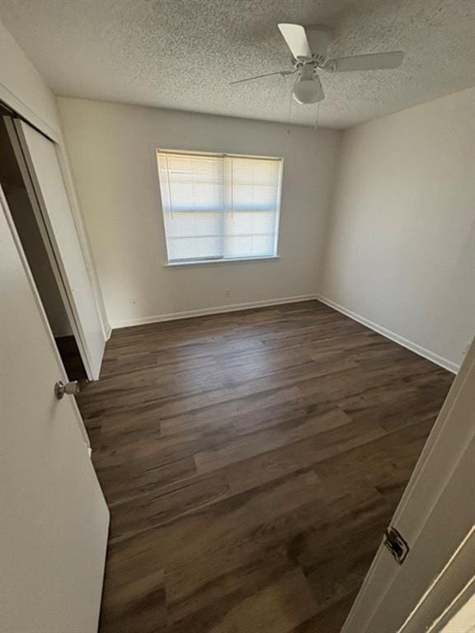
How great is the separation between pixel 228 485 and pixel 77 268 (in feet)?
7.30

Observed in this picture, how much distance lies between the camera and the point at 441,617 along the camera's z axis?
14.6 inches

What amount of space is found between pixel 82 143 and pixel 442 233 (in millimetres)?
3778

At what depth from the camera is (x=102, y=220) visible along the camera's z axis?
2928mm

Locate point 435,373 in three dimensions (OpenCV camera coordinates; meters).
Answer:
(1.99, 0.57, 2.55)

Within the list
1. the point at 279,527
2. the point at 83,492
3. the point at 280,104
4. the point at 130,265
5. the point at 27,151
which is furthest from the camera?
the point at 130,265

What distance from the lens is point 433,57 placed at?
5.67 ft

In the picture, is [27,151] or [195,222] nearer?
[27,151]

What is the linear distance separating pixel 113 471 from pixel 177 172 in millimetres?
3063

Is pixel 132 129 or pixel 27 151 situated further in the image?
pixel 132 129

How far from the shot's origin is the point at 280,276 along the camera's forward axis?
4070mm

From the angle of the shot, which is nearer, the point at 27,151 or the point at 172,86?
the point at 27,151

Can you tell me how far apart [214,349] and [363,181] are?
9.43 ft

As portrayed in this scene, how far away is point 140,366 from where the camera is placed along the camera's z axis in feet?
8.66

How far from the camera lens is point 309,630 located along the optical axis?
3.34 ft

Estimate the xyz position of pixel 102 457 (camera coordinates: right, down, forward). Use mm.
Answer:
(-896, 934, 1692)

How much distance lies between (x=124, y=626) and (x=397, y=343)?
3296 mm

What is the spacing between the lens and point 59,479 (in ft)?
2.76

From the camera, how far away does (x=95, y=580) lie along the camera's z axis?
1030mm

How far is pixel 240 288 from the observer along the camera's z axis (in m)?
3.88

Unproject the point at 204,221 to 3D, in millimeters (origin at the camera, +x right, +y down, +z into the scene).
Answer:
(-440, -1255, 3355)

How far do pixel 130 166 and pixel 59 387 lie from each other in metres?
2.75

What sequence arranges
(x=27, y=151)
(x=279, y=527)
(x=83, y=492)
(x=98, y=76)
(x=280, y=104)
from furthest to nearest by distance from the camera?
(x=280, y=104)
(x=98, y=76)
(x=27, y=151)
(x=279, y=527)
(x=83, y=492)
